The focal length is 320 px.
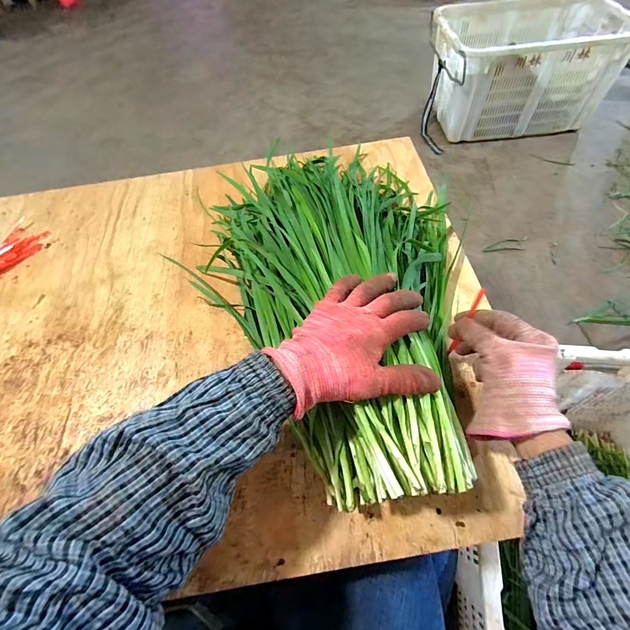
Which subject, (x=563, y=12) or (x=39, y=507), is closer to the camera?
(x=39, y=507)

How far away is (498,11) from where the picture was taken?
1228 millimetres

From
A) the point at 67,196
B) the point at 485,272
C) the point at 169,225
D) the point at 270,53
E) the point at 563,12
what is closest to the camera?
the point at 169,225

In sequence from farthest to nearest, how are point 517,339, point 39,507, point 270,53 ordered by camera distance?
1. point 270,53
2. point 517,339
3. point 39,507

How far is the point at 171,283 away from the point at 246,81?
1.849 meters

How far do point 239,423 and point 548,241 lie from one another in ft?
4.084

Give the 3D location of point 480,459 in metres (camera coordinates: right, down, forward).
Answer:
(0.165, 0.142, 0.310)

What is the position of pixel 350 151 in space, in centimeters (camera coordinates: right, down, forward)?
(6.6, -29.3, 55.6)

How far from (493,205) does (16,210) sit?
132.5cm

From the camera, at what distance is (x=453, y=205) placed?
1.098 metres

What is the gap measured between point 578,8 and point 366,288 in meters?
1.891

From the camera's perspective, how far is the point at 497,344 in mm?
278

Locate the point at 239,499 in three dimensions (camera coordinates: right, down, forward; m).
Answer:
(-0.070, 0.177, 0.321)

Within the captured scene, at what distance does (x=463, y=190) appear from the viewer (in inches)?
45.88

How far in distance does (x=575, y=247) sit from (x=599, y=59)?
0.695m

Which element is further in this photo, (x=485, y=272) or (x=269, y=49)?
(x=269, y=49)

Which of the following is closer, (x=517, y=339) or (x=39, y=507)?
(x=39, y=507)

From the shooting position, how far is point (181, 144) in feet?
5.019

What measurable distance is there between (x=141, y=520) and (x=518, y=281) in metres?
1.109

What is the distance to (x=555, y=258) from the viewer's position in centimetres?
101.6

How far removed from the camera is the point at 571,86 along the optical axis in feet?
3.686

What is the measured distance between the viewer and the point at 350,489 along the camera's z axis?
277mm

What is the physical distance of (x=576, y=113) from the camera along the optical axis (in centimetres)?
121.4
